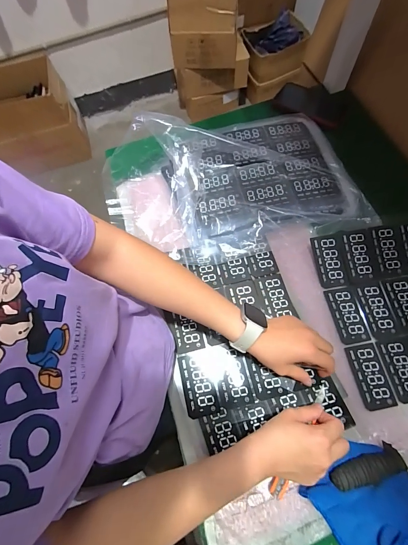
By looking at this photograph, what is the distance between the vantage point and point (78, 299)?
0.237m

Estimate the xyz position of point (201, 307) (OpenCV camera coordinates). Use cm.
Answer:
(-0.4, 4.6, 36.6)

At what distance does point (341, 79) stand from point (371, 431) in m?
0.708

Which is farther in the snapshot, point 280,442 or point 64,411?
point 280,442

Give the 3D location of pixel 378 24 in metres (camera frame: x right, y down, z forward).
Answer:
(0.332, -0.471, 0.527)

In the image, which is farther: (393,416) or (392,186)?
(392,186)

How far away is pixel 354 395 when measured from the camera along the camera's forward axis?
0.409 metres

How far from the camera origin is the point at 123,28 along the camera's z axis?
142.2 cm

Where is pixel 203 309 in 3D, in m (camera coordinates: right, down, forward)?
(0.000, 0.049, 0.367)

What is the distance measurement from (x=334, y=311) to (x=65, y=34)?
1785mm

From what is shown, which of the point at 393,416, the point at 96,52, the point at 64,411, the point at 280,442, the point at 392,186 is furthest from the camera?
the point at 96,52

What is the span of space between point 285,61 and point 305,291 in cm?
144.2

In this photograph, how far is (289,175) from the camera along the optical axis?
0.549 meters

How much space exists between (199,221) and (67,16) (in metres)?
1.524

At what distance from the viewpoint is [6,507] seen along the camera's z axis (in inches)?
6.49

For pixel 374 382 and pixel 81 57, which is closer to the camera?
pixel 374 382

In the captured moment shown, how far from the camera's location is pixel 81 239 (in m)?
0.287

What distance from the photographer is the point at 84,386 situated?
232 millimetres

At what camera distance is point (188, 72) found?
1455 millimetres

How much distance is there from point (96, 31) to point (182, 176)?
1.505 m

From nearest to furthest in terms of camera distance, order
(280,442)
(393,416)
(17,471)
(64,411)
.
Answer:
(17,471), (64,411), (280,442), (393,416)

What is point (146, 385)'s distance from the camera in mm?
341

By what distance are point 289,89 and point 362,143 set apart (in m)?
0.215
